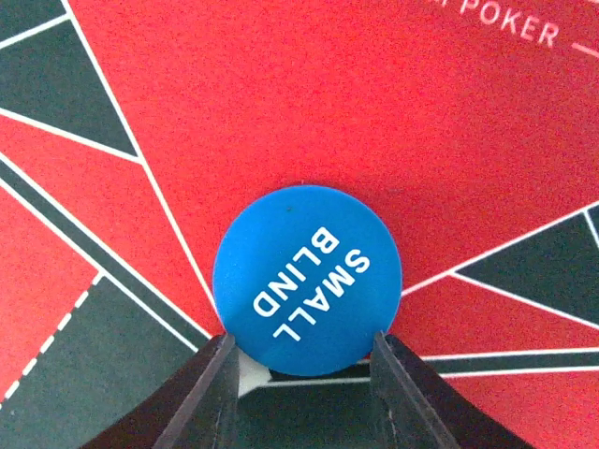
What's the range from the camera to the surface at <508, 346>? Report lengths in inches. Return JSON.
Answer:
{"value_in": 3.9}
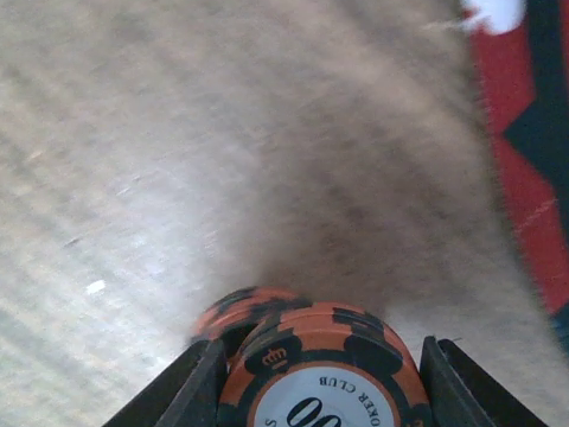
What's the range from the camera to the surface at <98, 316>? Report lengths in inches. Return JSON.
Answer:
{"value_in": 4.7}
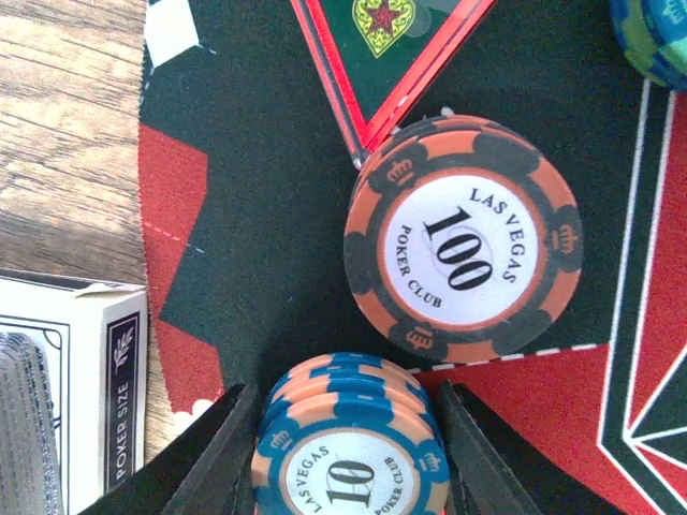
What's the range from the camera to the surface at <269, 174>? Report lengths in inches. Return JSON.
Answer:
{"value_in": 3.7}
